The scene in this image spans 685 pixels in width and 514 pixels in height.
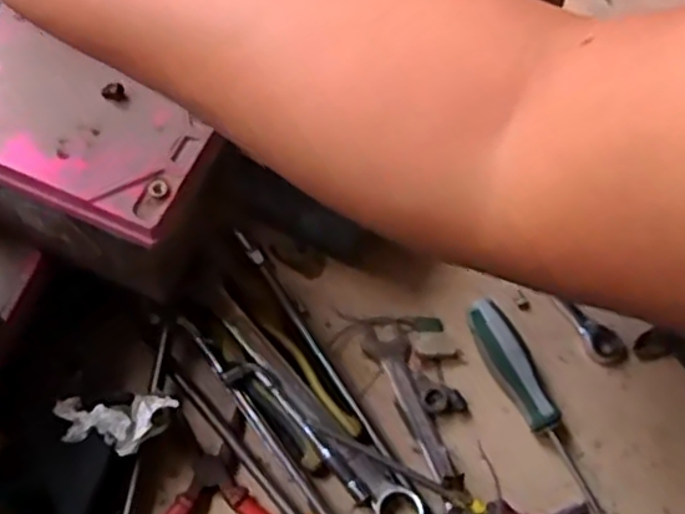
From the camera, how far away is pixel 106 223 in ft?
1.266

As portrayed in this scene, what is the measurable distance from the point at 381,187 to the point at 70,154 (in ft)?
0.738

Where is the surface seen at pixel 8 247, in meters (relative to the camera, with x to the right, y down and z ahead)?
(-0.203, -0.006, 0.468)

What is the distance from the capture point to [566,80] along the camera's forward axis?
0.654ft

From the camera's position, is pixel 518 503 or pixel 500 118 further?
pixel 518 503

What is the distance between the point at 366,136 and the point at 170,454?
366 mm

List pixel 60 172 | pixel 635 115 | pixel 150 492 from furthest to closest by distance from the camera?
pixel 150 492
pixel 60 172
pixel 635 115

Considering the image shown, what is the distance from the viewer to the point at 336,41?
0.744 feet

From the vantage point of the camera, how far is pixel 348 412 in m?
0.534

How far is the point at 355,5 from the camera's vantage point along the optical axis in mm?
232

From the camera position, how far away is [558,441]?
0.552m

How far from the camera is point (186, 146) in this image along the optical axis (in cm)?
40.0

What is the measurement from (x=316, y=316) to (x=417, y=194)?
35.9 centimetres

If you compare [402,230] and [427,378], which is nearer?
[402,230]

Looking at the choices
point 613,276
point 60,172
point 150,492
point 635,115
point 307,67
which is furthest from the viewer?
point 150,492

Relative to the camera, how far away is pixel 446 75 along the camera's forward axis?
0.215 metres

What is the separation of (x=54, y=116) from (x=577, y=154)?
299 mm

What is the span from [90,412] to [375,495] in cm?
18.4

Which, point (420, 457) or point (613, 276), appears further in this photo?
point (420, 457)

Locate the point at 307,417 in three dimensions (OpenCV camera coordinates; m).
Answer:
(-0.024, 0.103, 0.519)

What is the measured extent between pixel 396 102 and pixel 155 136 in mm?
216

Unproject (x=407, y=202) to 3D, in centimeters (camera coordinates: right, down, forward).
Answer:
(1.8, -1.6, 22.5)

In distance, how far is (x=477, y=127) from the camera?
8.26 inches
